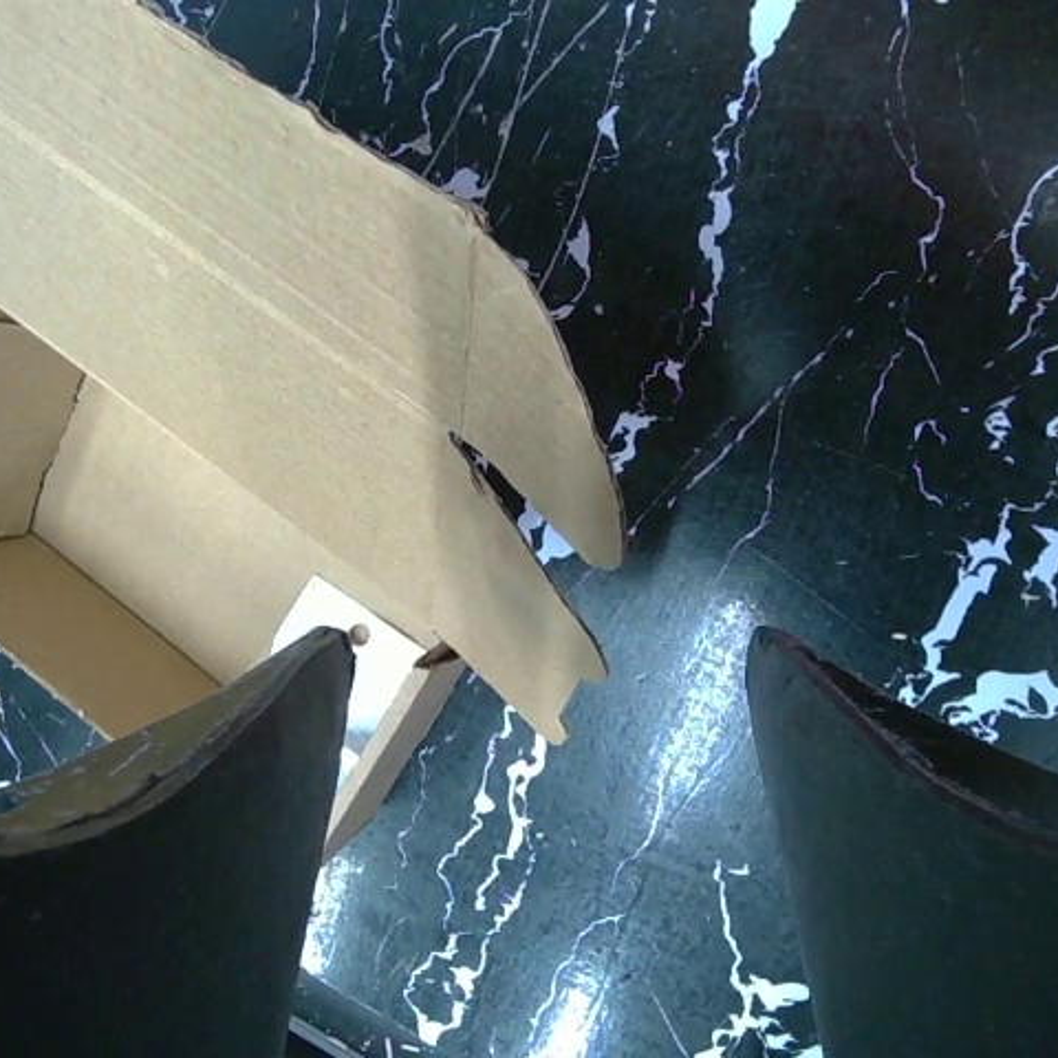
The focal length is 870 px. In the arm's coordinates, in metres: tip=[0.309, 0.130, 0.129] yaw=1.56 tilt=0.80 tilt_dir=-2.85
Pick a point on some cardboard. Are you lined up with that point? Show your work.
Cardboard: at (300, 318)
Where the gripper would land, going straight down: (569, 637)
Error right in the image: about -0.045 m
Error up in the image: about 0.059 m
Image right, in the arm's axes = (cos(yaw), sin(yaw)) = (cos(1.56), sin(1.56)) = (0.011, 1.000)
Image up, in the arm's axes = (-sin(yaw), cos(yaw)) = (-1.000, 0.011)
Move = error right * image right + error up * image up = -0.045 * (0.011, 1.000) + 0.059 * (-1.000, 0.011) = (-0.059, -0.044) m
New position = tip + move = (0.309, 0.130) + (-0.059, -0.044) = (0.250, 0.086) m
Distance to move = sqrt((-0.059)^2 + (-0.044)^2) = 0.074 m
Lined up (within 0.02 m)? 0.074 >= 0.02, so no
